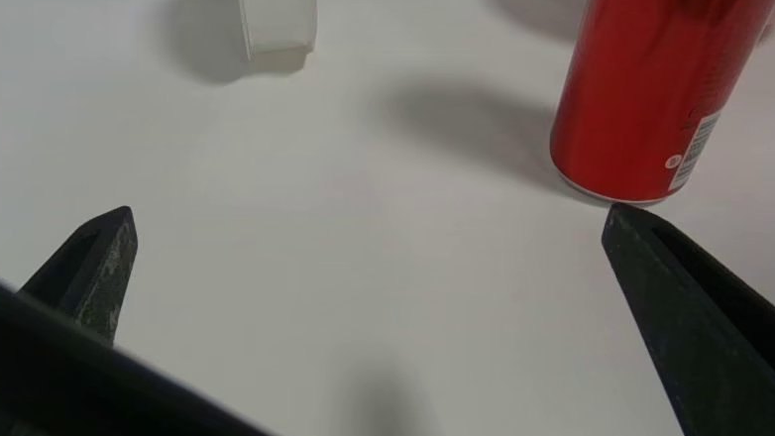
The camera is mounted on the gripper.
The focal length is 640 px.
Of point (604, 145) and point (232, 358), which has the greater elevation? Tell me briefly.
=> Point (604, 145) is higher.
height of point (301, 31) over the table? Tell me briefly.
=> Its height is 2.4 cm.
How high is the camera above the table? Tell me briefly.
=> It's 17.5 cm up.
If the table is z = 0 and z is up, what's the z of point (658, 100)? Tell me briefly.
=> It's 4.7 cm up.
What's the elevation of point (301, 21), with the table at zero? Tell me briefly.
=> It's 3.0 cm up.
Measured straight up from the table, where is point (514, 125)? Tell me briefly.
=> Its height is 0.0 cm.
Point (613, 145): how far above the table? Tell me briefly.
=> It's 2.6 cm up.
